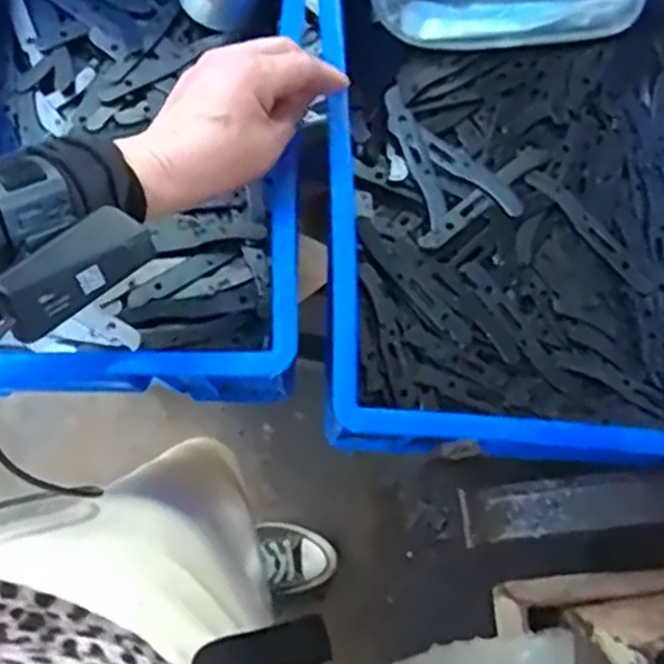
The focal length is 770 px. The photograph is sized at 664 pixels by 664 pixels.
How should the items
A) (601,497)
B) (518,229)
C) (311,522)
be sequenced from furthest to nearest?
(311,522)
(518,229)
(601,497)

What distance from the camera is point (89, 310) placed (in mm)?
542

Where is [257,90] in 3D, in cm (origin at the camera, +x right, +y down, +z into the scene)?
(-4.0, -13.0, 41.0)

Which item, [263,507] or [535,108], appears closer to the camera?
[535,108]

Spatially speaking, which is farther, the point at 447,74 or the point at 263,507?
the point at 263,507

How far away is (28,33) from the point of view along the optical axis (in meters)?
0.619

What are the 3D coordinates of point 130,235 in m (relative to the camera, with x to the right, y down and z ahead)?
(-0.092, -0.044, 0.342)

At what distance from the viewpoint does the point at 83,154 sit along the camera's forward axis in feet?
1.218

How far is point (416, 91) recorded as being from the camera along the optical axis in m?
0.601

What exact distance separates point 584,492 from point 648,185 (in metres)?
0.237

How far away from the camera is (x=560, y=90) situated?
0.609 metres

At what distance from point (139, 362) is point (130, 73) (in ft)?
0.888

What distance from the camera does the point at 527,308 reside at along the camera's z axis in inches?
23.20

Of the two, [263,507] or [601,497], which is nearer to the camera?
[601,497]

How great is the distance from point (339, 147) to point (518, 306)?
0.635ft

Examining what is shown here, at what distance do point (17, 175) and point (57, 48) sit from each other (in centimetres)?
32.7

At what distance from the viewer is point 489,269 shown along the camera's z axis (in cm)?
58.1

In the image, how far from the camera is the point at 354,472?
118.6 cm

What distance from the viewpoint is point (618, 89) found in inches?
23.74

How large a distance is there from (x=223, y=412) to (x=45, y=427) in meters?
0.282

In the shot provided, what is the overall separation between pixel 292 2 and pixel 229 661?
41.6cm

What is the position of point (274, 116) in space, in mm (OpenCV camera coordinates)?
(-33, -123, 432)

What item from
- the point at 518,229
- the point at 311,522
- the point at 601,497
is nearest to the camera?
the point at 601,497
